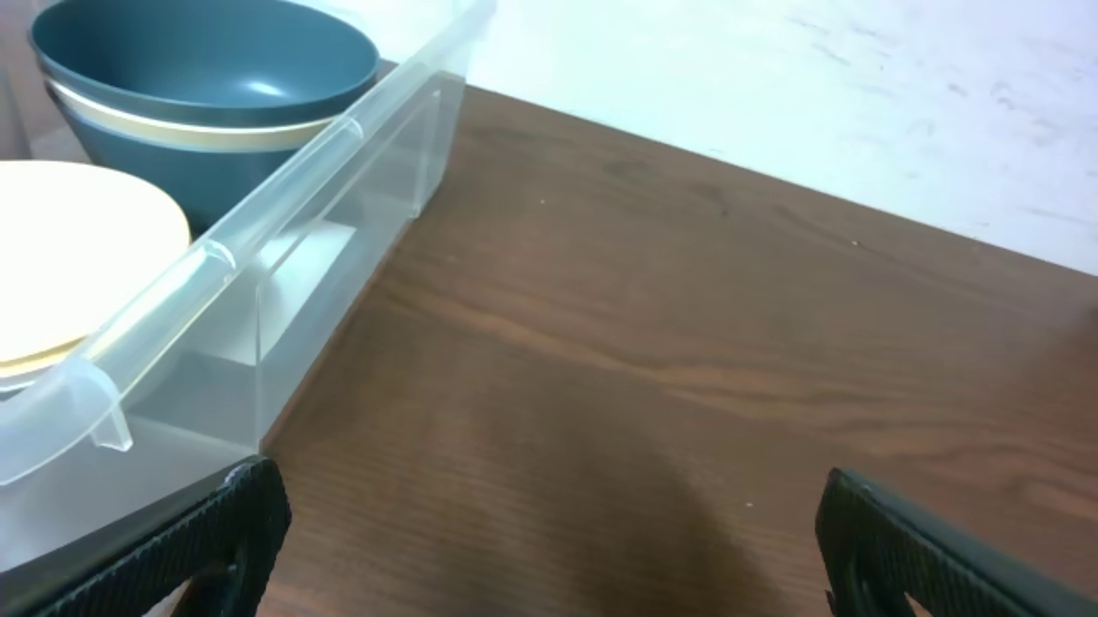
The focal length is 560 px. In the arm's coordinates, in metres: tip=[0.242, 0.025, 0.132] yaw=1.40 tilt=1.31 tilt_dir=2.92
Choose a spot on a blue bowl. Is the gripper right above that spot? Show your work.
Blue bowl: at (211, 62)
Going straight down, the gripper lands: below the picture
Error right in the picture ≈ -0.213 m
Error up in the picture ≈ 0.332 m
Picture right, in the arm's axes = (cos(yaw), sin(yaw)) = (cos(1.40), sin(1.40)) = (0.170, 0.985)
Picture up, in the arm's axes = (-sin(yaw), cos(yaw)) = (-0.985, 0.170)
Move = error right × picture right + error up × picture up = -0.213 × (0.170, 0.985) + 0.332 × (-0.985, 0.170) = (-0.363, -0.153) m
Goal = tip + move = (0.242, 0.025) + (-0.363, -0.153) = (-0.121, -0.128) m
Distance to move = √((-0.363)² + (-0.153)²) = 0.394 m
Lined up (within 0.02 m)? 0.394 ≥ 0.02, so no
